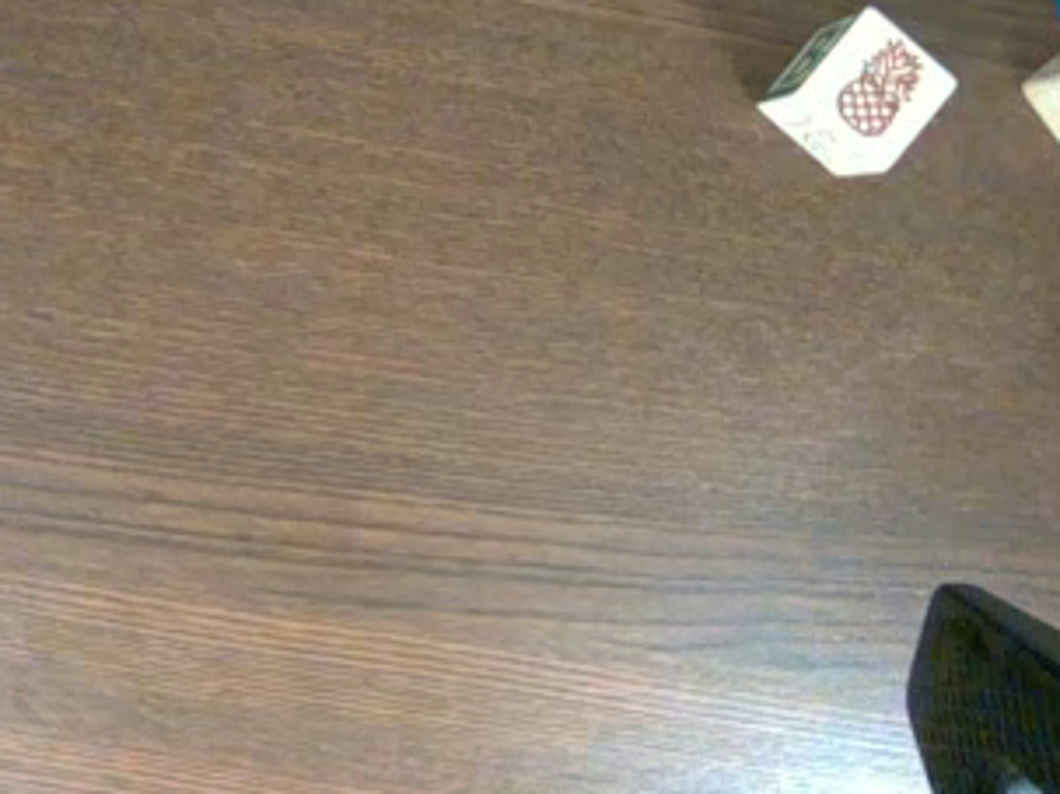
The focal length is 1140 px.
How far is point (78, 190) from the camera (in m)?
0.309
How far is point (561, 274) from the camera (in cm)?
31.2
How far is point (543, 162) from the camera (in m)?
0.312
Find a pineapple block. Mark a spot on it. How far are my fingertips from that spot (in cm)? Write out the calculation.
Where the fingertips would meet: at (355, 659), depth ≈ 9.5 cm
Pineapple block: at (858, 96), depth ≈ 28.2 cm
Forward = object depth − fingertip depth = 28.2 − 9.5 = 18.7 cm
Right of the fingertips ≈ 12.3 cm
Down from the fingertips ≈ -7.4 cm
Straight-line distance = √(forward² + right² + down²) = √(18.7² + 12.3² + (-7.4)²) = 23.6 cm
